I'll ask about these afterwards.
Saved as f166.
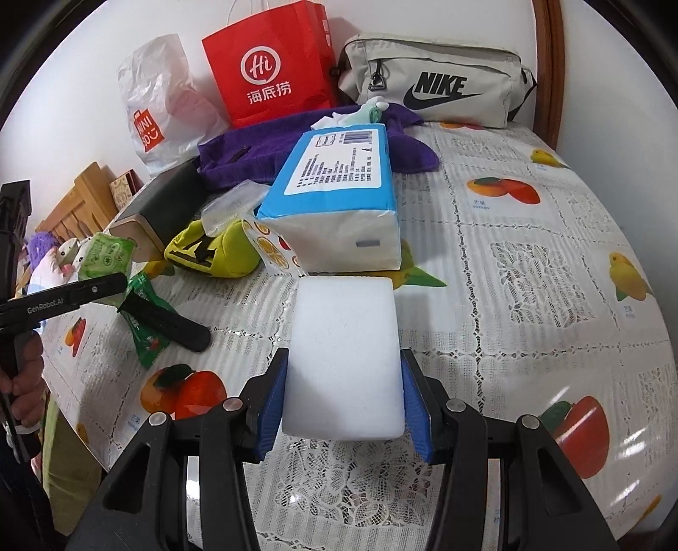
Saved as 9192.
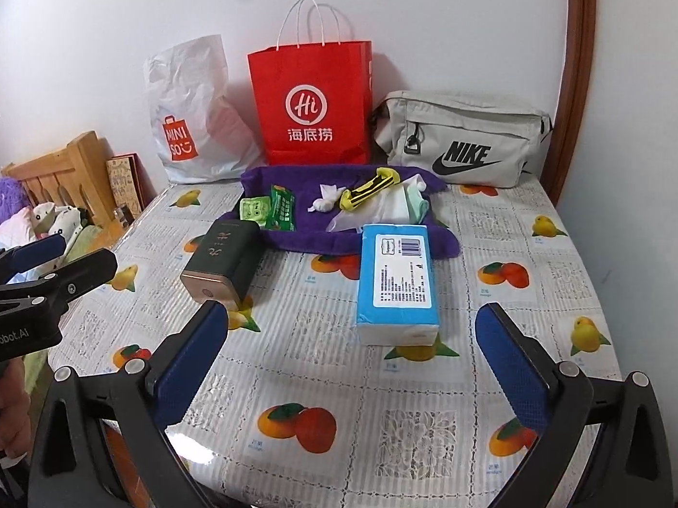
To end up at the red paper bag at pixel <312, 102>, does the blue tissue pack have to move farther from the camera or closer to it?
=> Farther
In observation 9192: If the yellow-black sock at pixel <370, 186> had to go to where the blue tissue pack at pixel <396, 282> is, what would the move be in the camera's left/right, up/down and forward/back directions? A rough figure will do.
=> Right: 1 inch / down: 5 inches / back: 6 inches
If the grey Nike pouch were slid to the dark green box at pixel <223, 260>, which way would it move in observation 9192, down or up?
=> Down
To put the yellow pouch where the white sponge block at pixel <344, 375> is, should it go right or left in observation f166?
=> Right
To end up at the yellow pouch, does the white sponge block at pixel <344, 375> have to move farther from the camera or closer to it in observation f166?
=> Farther
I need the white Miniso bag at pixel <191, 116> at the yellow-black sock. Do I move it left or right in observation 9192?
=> Right
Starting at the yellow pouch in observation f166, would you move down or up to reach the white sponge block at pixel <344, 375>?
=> Down
